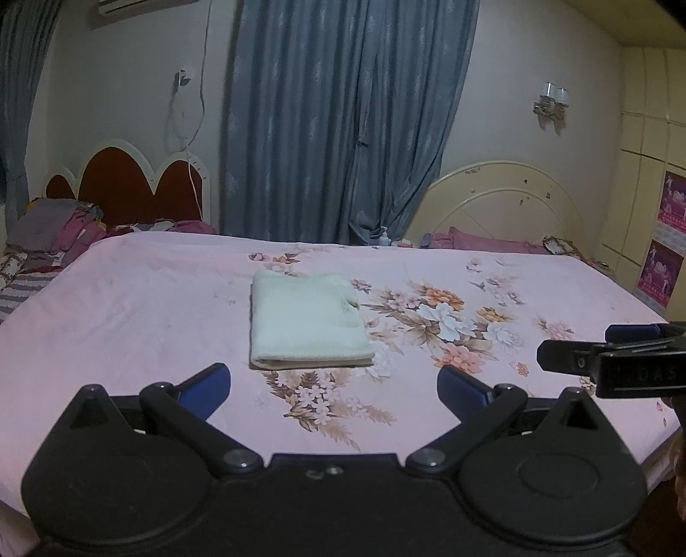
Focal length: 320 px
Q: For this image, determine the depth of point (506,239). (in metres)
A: 2.111m.
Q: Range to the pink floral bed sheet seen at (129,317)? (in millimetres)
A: 464mm.
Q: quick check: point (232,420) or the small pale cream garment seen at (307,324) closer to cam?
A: Point (232,420).
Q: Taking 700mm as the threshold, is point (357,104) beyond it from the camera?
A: Yes.
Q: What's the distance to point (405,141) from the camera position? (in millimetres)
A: 1778mm.
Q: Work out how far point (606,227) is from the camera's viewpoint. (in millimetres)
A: 2139mm.
